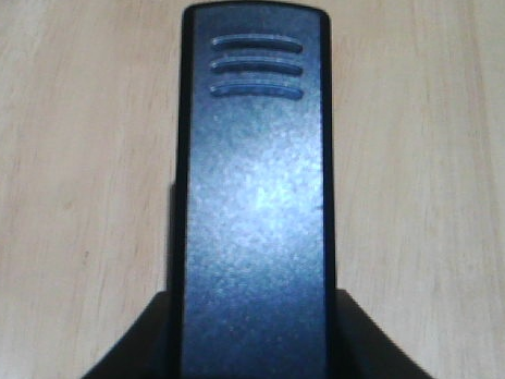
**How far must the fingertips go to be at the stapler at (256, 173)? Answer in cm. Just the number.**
4.0

